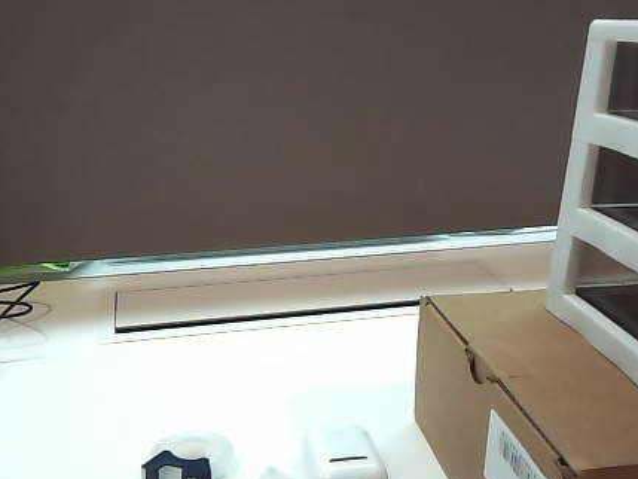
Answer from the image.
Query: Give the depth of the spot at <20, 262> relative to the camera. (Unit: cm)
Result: About 66.0 centimeters.
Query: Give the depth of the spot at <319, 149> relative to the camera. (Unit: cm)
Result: About 69.0 centimeters.
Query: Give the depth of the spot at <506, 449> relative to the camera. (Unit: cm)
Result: About 31.7 centimeters.
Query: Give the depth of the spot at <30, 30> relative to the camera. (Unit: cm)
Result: About 59.2 centimeters.
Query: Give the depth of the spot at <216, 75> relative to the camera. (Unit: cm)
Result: About 64.1 centimeters.
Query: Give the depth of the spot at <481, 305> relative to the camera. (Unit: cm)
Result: About 40.3 centimeters.
